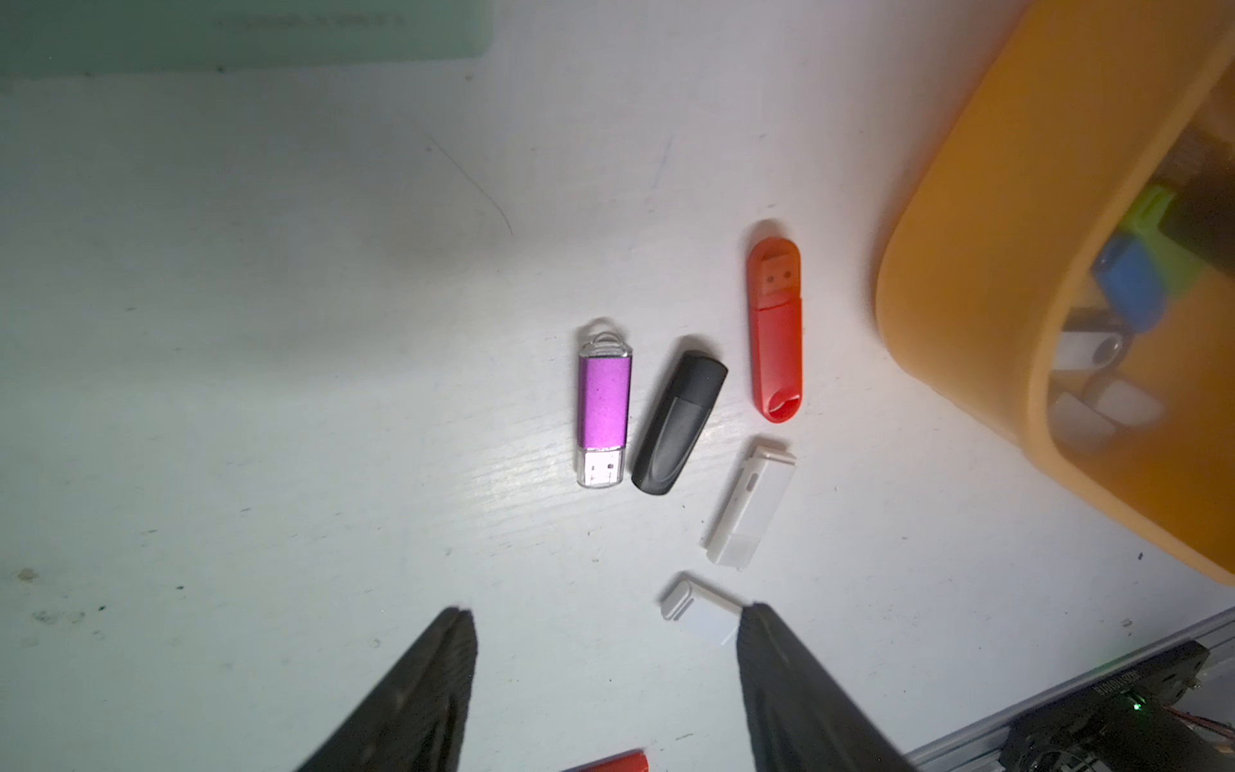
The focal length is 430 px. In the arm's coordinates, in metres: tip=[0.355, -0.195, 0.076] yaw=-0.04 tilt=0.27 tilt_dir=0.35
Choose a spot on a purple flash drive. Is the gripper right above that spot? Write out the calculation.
Purple flash drive: at (603, 401)
Spot straight below the gripper: (566, 462)
Gap right in the picture ≈ 0.012 m
Gap up in the picture ≈ 0.025 m
Picture right, in the arm's axes = (cos(yaw), sin(yaw)) = (cos(-0.04), sin(-0.04)) = (0.999, -0.040)
Picture up, in the arm's axes = (-sin(yaw), cos(yaw)) = (0.040, 0.999)
Move = gap right × picture right + gap up × picture up = 0.012 × (0.999, -0.040) + 0.025 × (0.040, 0.999) = (0.013, 0.024) m
Goal = tip + move = (0.355, -0.195) + (0.013, 0.024) = (0.368, -0.171) m
Length of the move = √(0.013² + 0.024²) = 0.027 m
Lined up (within 0.02 m)? 0.027 ≥ 0.02, so no
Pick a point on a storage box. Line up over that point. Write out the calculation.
Storage box: at (970, 268)
Spot straight below the gripper: (566, 462)
Gap right in the picture ≈ 0.112 m
Gap up in the picture ≈ 0.065 m
Picture right, in the arm's axes = (cos(yaw), sin(yaw)) = (cos(-0.04), sin(-0.04)) = (0.999, -0.040)
Picture up, in the arm's axes = (-sin(yaw), cos(yaw)) = (0.040, 0.999)
Move = gap right × picture right + gap up × picture up = 0.112 × (0.999, -0.040) + 0.065 × (0.040, 0.999) = (0.114, 0.060) m
Goal = tip + move = (0.355, -0.195) + (0.114, 0.060) = (0.469, -0.135) m
Length of the move = √(0.114² + 0.060²) = 0.129 m
Lined up before moving (within 0.02 m)? 0.129 ≥ 0.02, so no
